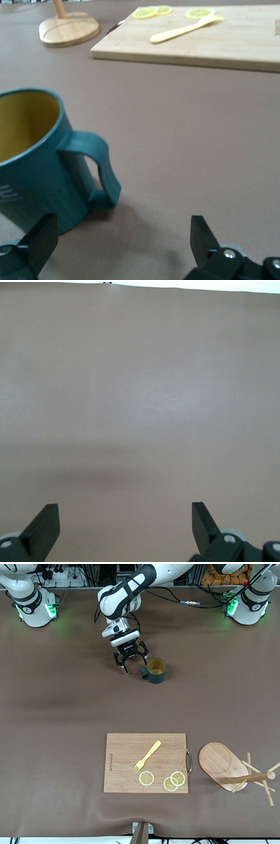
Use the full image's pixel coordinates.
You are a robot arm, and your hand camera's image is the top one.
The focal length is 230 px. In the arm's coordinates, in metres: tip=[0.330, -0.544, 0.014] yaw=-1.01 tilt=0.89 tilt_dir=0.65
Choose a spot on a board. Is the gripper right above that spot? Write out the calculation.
Board: at (201, 37)
Spot straight below the gripper: (129, 240)
Error right in the picture: about 0.123 m
Error up in the picture: about 0.329 m
Picture right, in the arm's axes = (cos(yaw), sin(yaw)) = (cos(-1.01), sin(-1.01)) = (0.532, -0.847)
Picture up, in the arm's axes = (-sin(yaw), cos(yaw)) = (0.847, 0.532)
Move = error right * picture right + error up * picture up = 0.123 * (0.532, -0.847) + 0.329 * (0.847, 0.532) = (0.344, 0.071) m
New position = tip + move = (0.330, -0.544) + (0.344, 0.071) = (0.674, -0.473) m
Length of the move = sqrt(0.344^2 + 0.071^2) = 0.351 m
Lined up (within 0.02 m)? 0.351 >= 0.02, so no
